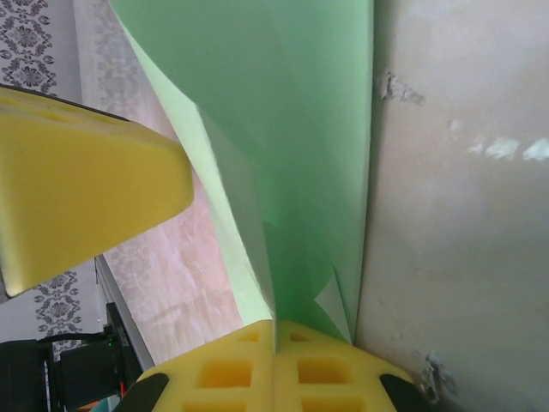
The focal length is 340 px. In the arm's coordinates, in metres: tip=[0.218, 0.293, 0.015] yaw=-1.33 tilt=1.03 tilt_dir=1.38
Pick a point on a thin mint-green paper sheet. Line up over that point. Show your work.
Thin mint-green paper sheet: pixel (275, 72)
Where the gripper would land: (299, 330)
Error right in the image ≈ 0.008 m (measured parallel to the ground, though from here the point appears left of the landing spot)
Error up in the image ≈ 0.068 m
Image right, in the arm's axes = (cos(yaw), sin(yaw)) = (cos(-1.33), sin(-1.33)) = (0.238, -0.971)
Image up, in the arm's axes = (-sin(yaw), cos(yaw)) = (0.971, 0.238)
Move = error right · image right + error up · image up = 0.008 · (0.238, -0.971) + 0.068 · (0.971, 0.238) = (0.068, 0.008) m
Goal = tip + move = (0.218, 0.293) + (0.068, 0.008) = (0.286, 0.301) m
Length of the move = √(0.068² + 0.008²) = 0.068 m
Already lined up (within 0.02 m)? 0.068 ≥ 0.02, so no
